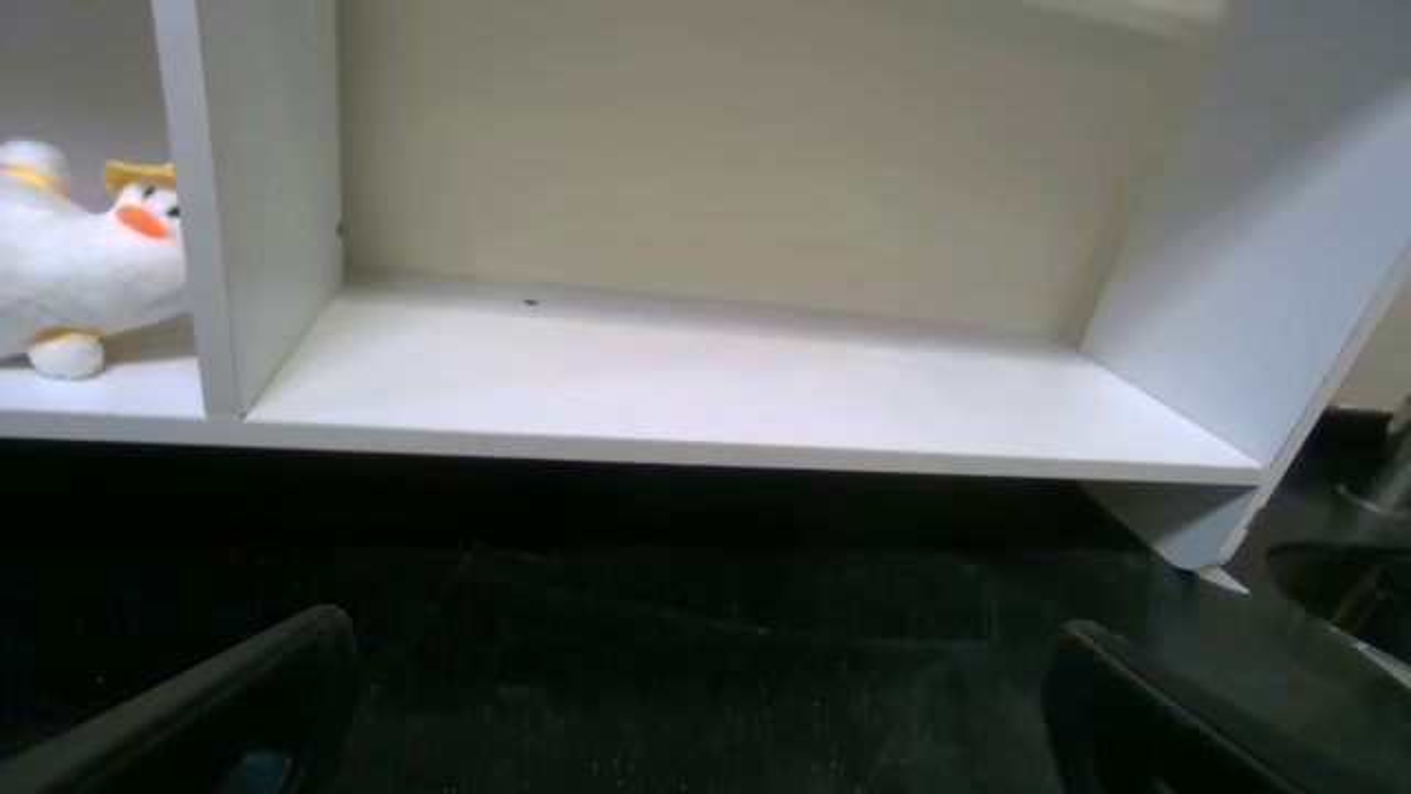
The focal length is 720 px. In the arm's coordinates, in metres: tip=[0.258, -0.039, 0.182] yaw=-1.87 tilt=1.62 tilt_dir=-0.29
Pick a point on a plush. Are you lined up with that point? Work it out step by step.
Plush: at (91, 263)
Where the gripper would land if lowered vertically: below the picture
Gap right in the picture ≈ -0.247 m
Gap up in the picture ≈ 0.203 m
Picture right, in the arm's axes = (cos(yaw), sin(yaw)) = (cos(-1.87), sin(-1.87)) = (-0.295, -0.956)
Picture up, in the arm's axes = (-sin(yaw), cos(yaw)) = (0.956, -0.295)
Move = gap right * picture right + gap up * picture up = -0.247 * (-0.295, -0.956) + 0.203 * (0.956, -0.295) = (0.267, 0.176) m
New position = tip + move = (0.258, -0.039) + (0.267, 0.176) = (0.525, 0.137) m
Length of the move = sqrt(0.267^2 + 0.176^2) = 0.320 m
Lined up (within 0.02 m)? 0.320 >= 0.02, so no
